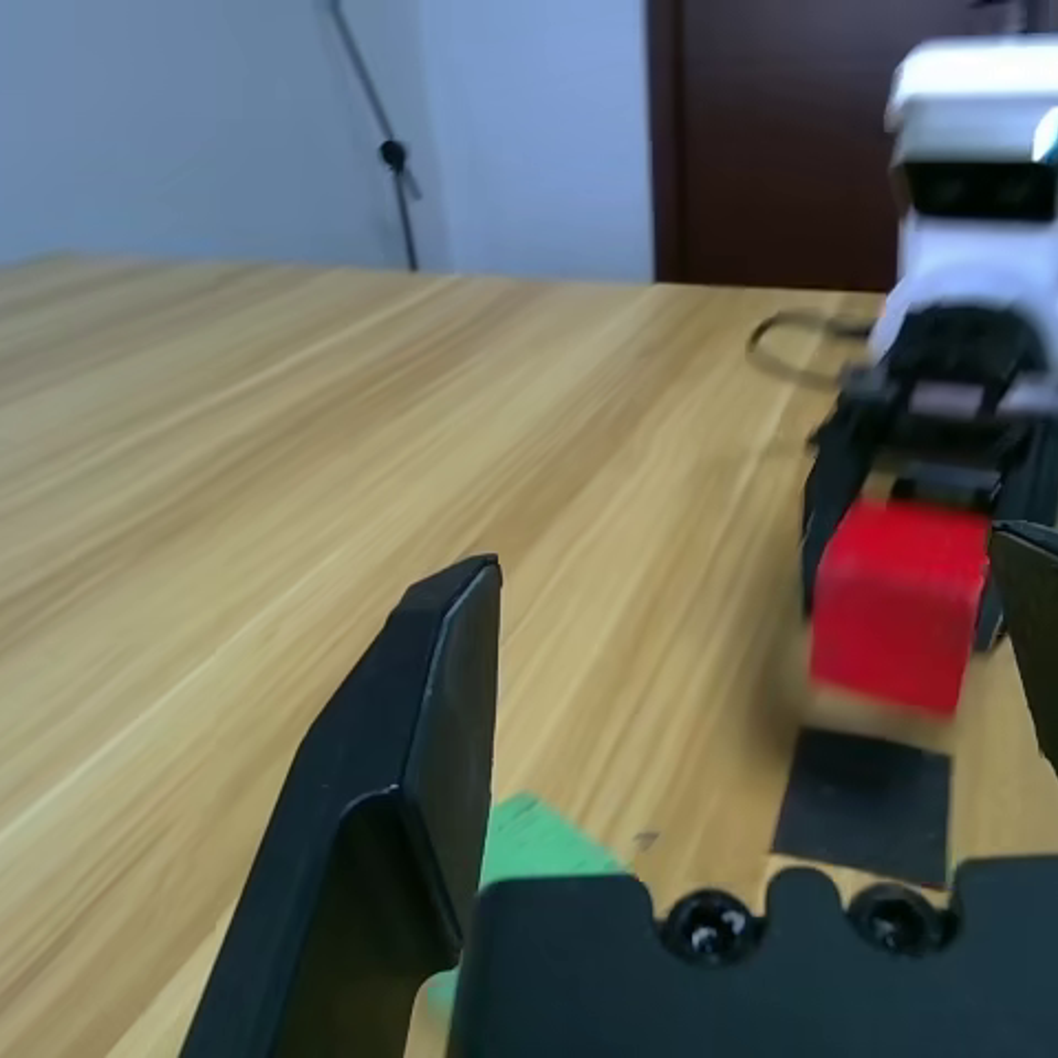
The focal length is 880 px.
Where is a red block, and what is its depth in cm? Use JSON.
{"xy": [900, 574], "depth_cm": 22.1}
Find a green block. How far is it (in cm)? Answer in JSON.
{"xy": [534, 843], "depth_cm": 20.9}
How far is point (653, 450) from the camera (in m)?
0.48
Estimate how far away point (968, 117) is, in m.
0.21
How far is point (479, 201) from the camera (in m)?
2.19
